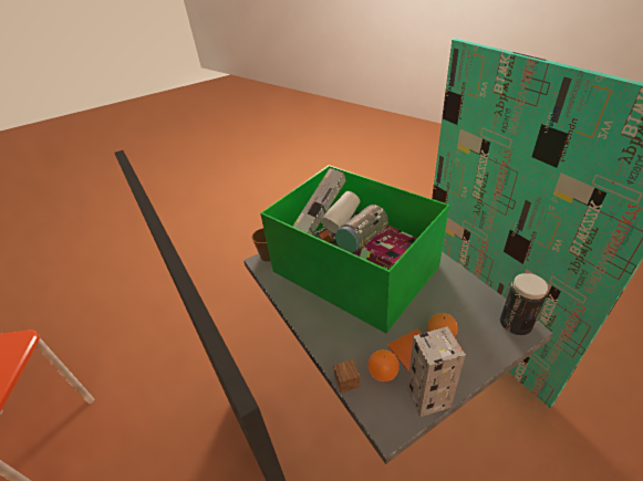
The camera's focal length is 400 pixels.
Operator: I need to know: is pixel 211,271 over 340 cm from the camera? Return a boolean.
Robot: False
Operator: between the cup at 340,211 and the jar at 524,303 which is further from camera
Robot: It would be the cup.
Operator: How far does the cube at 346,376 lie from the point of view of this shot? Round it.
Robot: 86 cm.
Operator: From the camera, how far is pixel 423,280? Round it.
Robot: It's about 108 cm away.
